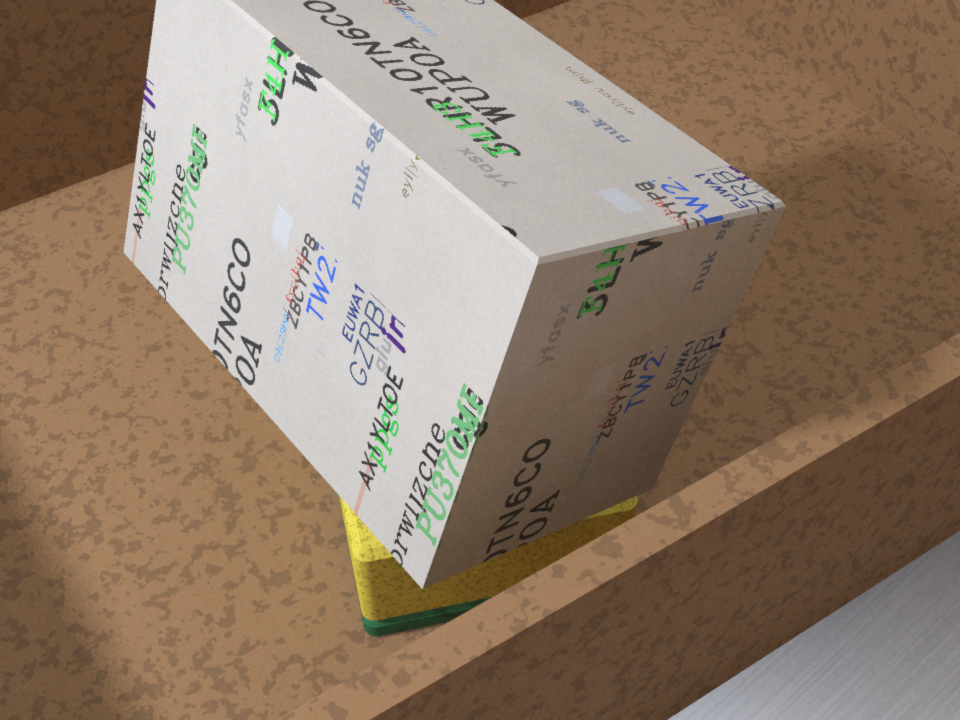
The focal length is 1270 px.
How far does the box at <438, 257> lie from the point of view of this shot? (in cm) Reply in plain English.
Depth: 21.6 cm.

How far does pixel <260, 574> lie from the point of view of this shot? (in cm) Reply in plain English.
Depth: 30.8 cm.

How far does pixel <826, 326> lie from the point of view of this shot? (in cm) Reply in plain English.
Depth: 36.4 cm.

How far does pixel <930, 161> lie from the point of view of this shot? (in cm) Reply in plain English.
Depth: 41.5 cm.

How far does pixel <787, 639> lie from the point of view of this shot? (in cm) Reply in plain English.
Depth: 29.6 cm.

How far does pixel <361, 526> lie from the point of view of this shot? (in cm) Reply in plain English.
Depth: 27.6 cm.

Tell me how far into the scene pixel <454, 272> sits, measured from the camera. (in cm) Reply in plain English.
I'd say 21.3 cm.

please estimate depth for pixel <484, 639>
(in cm) Reply in plain English.
The depth is 21.4 cm.

